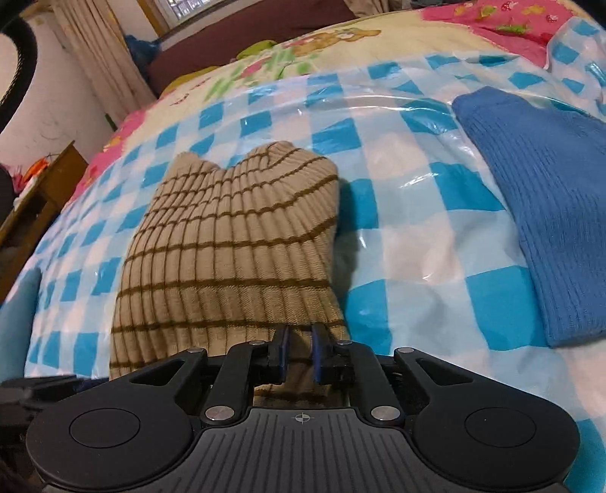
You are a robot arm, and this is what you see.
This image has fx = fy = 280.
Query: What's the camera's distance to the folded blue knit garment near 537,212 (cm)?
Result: 13.4
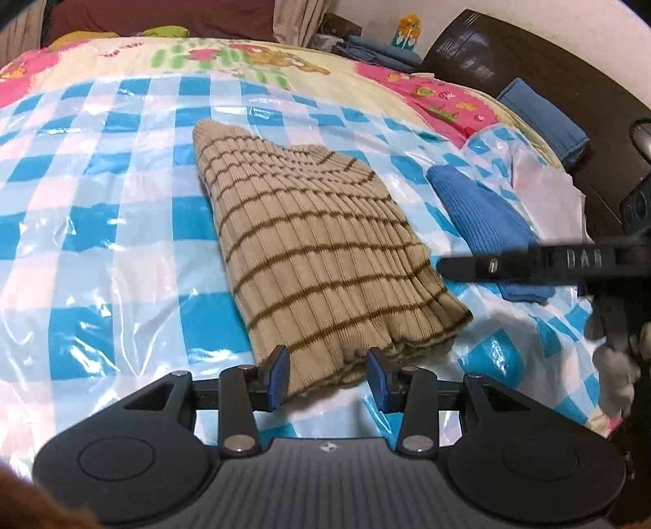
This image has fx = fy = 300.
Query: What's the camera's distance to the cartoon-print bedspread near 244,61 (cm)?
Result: 62.3
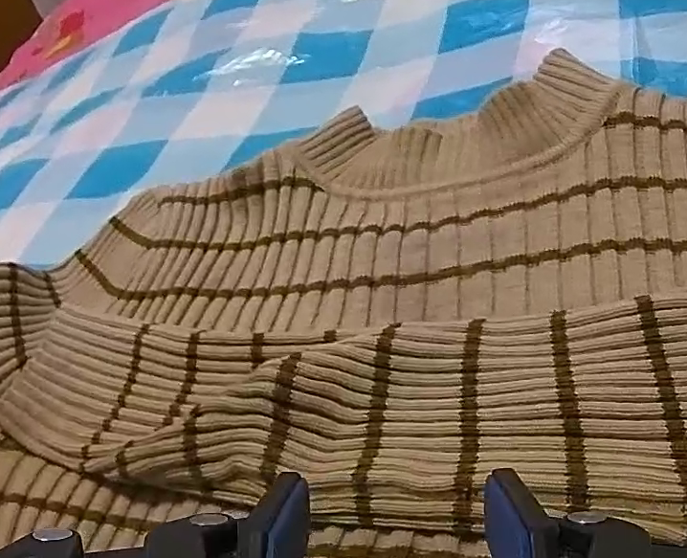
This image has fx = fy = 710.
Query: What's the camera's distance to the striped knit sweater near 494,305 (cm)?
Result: 23.3
